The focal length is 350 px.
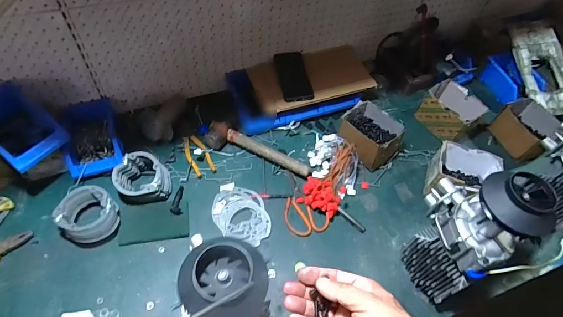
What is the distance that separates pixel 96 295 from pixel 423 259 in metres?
0.638

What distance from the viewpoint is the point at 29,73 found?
0.756 m

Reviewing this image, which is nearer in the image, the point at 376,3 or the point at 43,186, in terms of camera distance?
the point at 43,186

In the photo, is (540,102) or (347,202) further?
(540,102)

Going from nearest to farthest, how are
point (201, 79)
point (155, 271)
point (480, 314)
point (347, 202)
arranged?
1. point (155, 271)
2. point (347, 202)
3. point (201, 79)
4. point (480, 314)

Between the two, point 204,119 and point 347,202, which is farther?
point 204,119

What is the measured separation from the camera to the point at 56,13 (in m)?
0.692

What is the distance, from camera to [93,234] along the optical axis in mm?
712

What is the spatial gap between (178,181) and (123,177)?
119 mm

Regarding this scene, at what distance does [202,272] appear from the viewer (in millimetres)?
434

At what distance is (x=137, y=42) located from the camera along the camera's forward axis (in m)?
0.800

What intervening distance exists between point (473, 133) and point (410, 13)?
0.391 m

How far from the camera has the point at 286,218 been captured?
0.810 metres

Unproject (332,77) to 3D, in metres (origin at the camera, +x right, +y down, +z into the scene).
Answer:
(0.139, -0.221, 0.972)

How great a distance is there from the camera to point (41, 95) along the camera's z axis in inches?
32.13

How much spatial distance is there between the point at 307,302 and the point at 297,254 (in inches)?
14.23

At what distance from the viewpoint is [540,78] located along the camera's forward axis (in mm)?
1037

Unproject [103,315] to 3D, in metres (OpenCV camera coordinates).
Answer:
(-0.338, 0.298, 0.672)

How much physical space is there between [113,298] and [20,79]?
503mm

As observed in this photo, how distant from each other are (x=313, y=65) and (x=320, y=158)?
26.6 cm

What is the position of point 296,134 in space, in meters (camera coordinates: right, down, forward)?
(0.041, -0.064, 0.962)

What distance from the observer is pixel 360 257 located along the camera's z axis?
769 mm

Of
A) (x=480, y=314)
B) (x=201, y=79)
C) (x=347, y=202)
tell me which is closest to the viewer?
(x=347, y=202)
